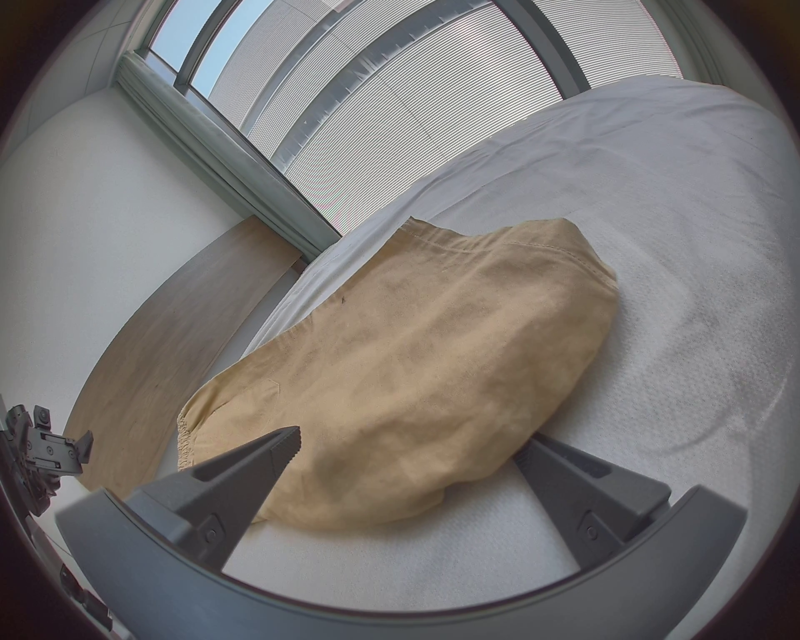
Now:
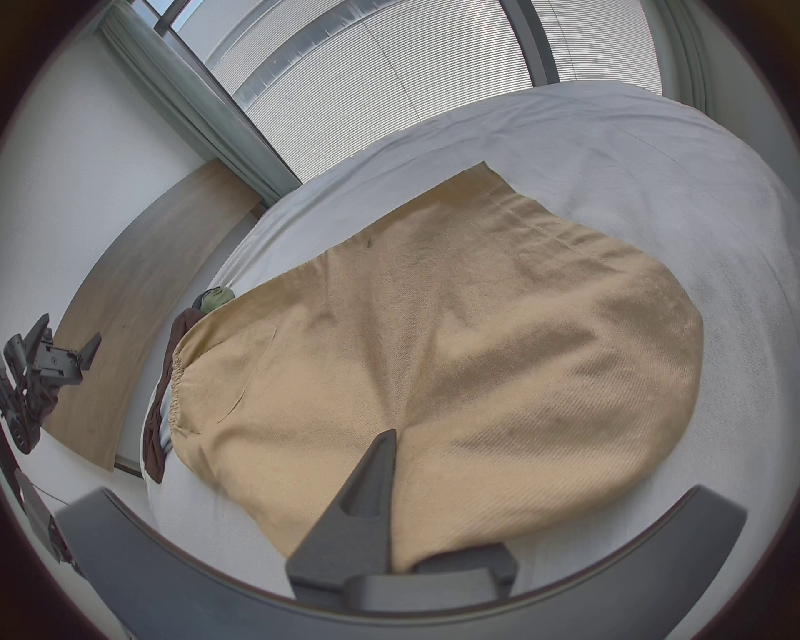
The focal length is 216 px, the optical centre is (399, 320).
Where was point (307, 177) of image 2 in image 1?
[346, 231]
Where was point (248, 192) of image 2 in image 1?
[288, 248]
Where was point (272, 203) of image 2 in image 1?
[310, 261]
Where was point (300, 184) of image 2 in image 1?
[337, 239]
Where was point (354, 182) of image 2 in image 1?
hidden
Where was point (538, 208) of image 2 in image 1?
moved
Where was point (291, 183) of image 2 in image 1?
[332, 238]
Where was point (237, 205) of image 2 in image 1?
[278, 262]
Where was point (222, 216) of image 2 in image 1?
[262, 274]
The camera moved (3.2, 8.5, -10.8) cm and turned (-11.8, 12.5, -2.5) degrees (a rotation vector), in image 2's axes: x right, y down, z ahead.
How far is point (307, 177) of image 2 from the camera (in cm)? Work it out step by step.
Match in image 1: (346, 231)
Lens distortion: too large to triangulate
Depth ~ 105.0 cm
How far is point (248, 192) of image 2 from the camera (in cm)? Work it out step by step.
Match in image 1: (288, 248)
Lens distortion: too large to triangulate
Depth ~ 97.9 cm
